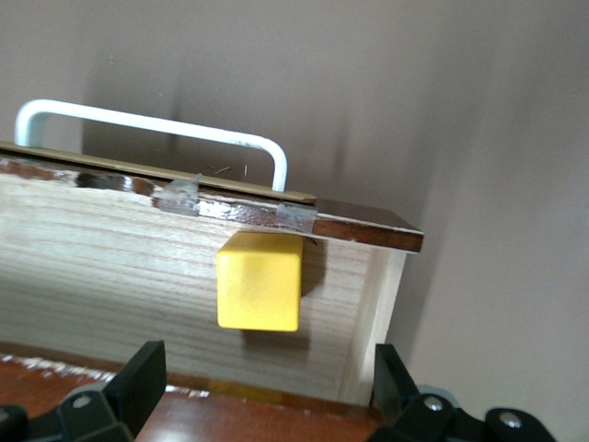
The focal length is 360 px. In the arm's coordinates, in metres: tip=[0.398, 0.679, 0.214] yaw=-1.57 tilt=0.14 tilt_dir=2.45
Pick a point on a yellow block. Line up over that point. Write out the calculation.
Yellow block: at (259, 280)
Spot straight below the gripper: (285, 303)
Offset right in the image ≈ -0.015 m
Offset up in the image ≈ 0.015 m
Image right, in the arm's axes = (cos(yaw), sin(yaw)) = (cos(-1.57), sin(-1.57)) = (0.001, -1.000)
Image up, in the arm's axes = (-sin(yaw), cos(yaw)) = (1.000, 0.001)
Move = offset right × image right + offset up × image up = -0.015 × (0.001, -1.000) + 0.015 × (1.000, 0.001) = (0.015, 0.015) m
Target = tip + move = (0.398, 0.679) + (0.015, 0.015) = (0.413, 0.694) m
Distance to move = √(0.015² + 0.015²) = 0.021 m
Already lined up (within 0.02 m)? 0.021 ≥ 0.02, so no
